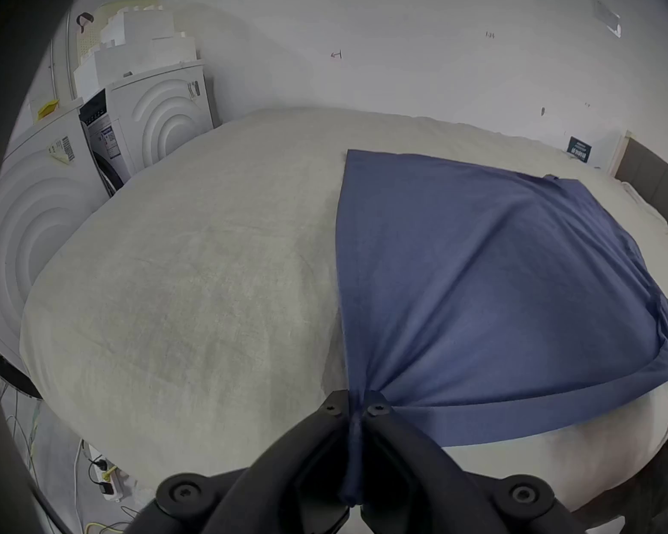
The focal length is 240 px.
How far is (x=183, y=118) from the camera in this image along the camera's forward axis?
776 mm

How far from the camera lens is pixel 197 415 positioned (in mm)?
144

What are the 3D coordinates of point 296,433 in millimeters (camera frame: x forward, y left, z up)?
(70, 14, -57)

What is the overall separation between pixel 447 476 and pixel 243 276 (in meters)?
0.233

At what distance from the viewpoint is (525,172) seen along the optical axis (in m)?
0.449

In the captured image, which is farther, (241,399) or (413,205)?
(413,205)

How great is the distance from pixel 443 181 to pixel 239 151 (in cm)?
45.7

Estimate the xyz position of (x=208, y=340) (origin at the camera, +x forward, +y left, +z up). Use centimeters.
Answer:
(18.9, 11.1, -6.2)

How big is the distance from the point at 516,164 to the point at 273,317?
0.663 metres

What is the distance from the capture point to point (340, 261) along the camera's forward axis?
0.220 metres

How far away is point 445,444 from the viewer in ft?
0.341

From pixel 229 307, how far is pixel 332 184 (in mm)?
240

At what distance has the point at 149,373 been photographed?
0.166m

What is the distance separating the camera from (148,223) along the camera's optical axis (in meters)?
0.328

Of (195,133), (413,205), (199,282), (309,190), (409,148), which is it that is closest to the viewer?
(199,282)

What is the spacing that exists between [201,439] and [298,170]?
40.0cm

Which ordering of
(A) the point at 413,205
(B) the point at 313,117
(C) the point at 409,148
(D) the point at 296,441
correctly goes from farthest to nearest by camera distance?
(B) the point at 313,117
(C) the point at 409,148
(A) the point at 413,205
(D) the point at 296,441

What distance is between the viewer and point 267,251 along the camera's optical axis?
26.1 cm

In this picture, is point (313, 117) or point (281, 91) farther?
point (281, 91)

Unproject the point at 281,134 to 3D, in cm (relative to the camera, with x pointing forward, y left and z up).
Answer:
(59.1, 14.4, 35.6)

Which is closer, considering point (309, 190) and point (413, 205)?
point (413, 205)

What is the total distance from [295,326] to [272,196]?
0.222 m

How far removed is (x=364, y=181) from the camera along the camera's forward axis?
0.328 metres
